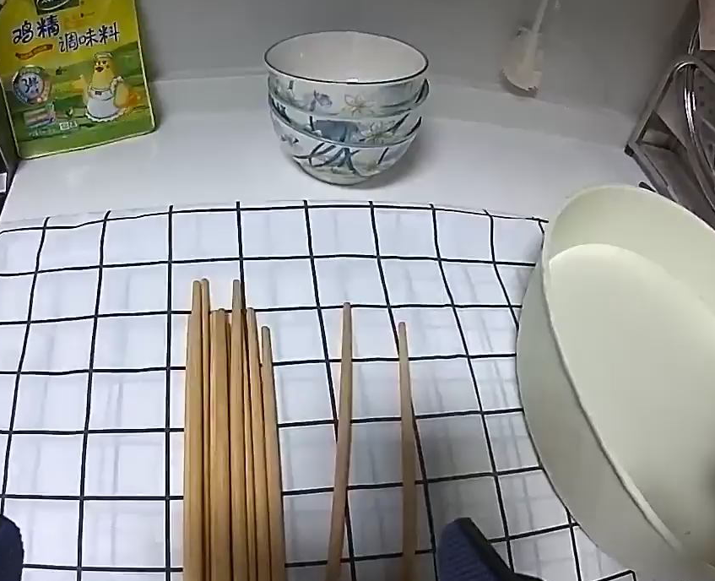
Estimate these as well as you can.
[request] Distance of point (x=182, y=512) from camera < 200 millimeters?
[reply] Nope.
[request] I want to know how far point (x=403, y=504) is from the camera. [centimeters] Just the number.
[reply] 26.3
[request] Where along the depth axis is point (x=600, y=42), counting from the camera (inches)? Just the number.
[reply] 18.4
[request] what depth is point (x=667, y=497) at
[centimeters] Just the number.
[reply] 27.5
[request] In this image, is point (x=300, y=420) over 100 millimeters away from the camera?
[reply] Yep.
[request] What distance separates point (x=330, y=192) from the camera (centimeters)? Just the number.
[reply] 40.8
